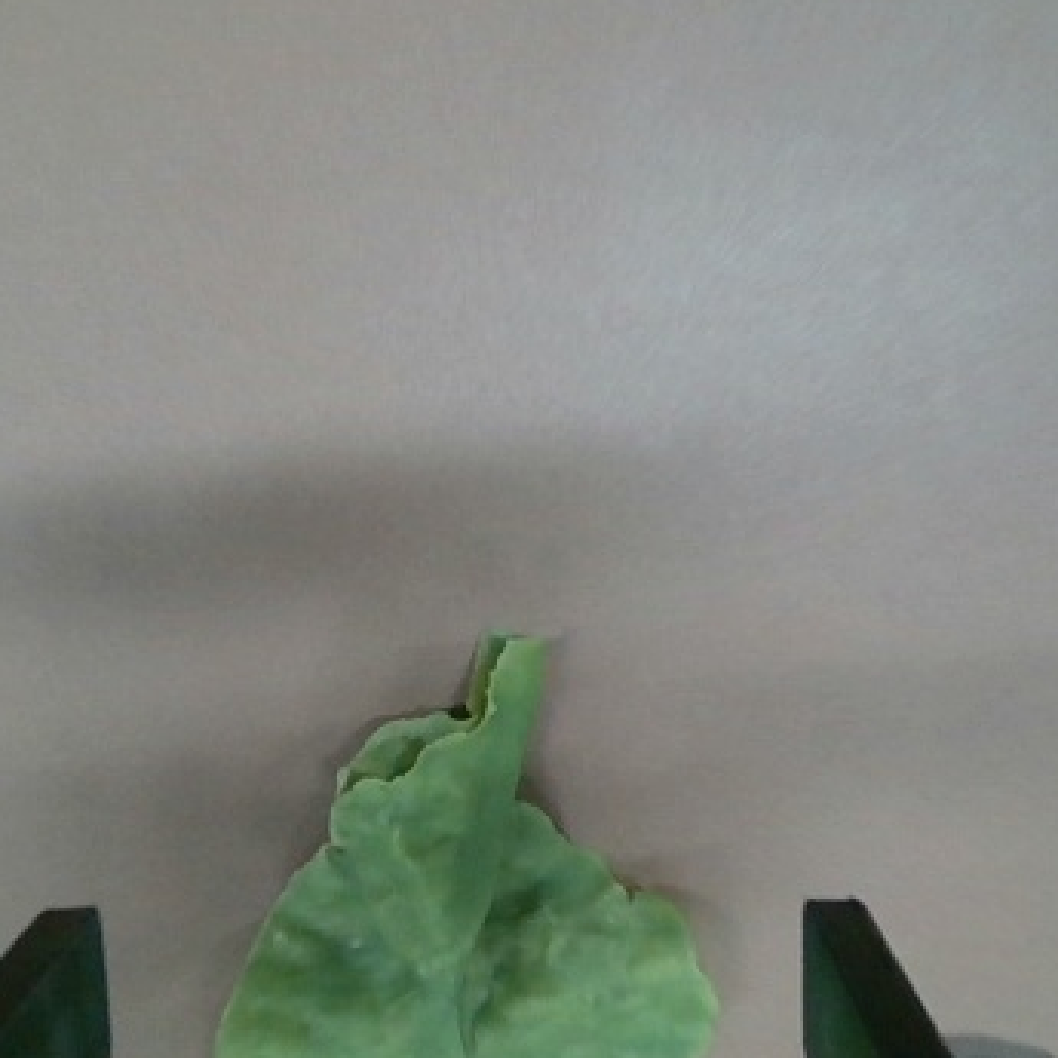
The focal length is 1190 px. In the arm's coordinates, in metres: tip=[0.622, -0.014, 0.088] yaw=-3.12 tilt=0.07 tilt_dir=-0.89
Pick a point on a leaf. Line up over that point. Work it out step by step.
Leaf: at (470, 1025)
Spot straight below the gripper: (497, 738)
Offset right in the image ≈ -0.007 m
Offset up in the image ≈ -0.069 m
Image right, in the arm's axes = (cos(yaw), sin(yaw)) = (cos(-3.12), sin(-3.12)) = (-1.000, -0.022)
Image up, in the arm's axes = (-sin(yaw), cos(yaw)) = (0.022, -1.000)
Move = offset right × image right + offset up × image up = -0.007 × (-1.000, -0.022) + (-0.069) × (0.022, -1.000) = (0.005, 0.069) m
Target = tip + move = (0.622, -0.014) + (0.005, 0.069) = (0.627, 0.055) m
Length of the move = √(0.005² + 0.069²) = 0.069 m
Lined up to begin with (within 0.02 m)? 0.069 ≥ 0.02, so no
